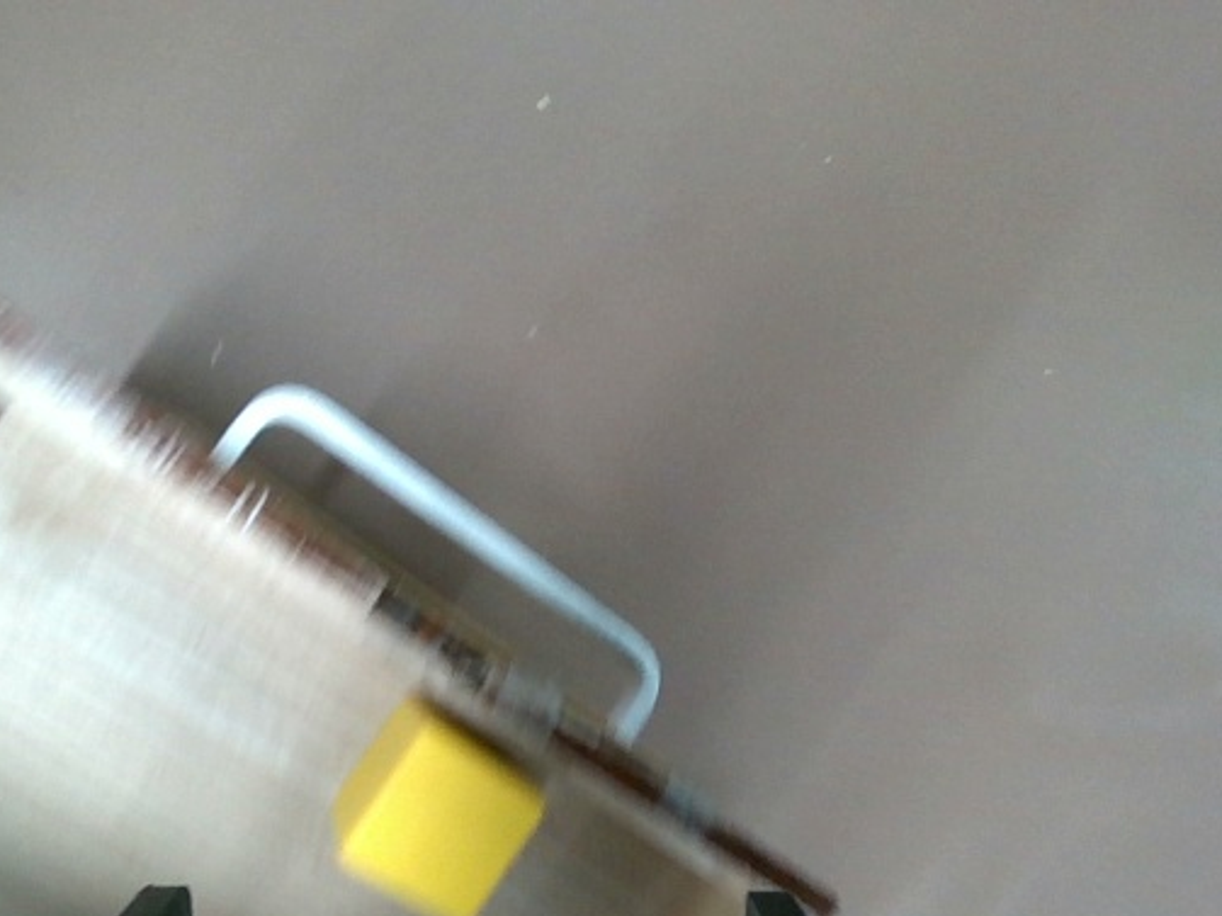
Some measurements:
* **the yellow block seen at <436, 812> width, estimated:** 2.3 inches
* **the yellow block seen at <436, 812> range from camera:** 11.7 inches
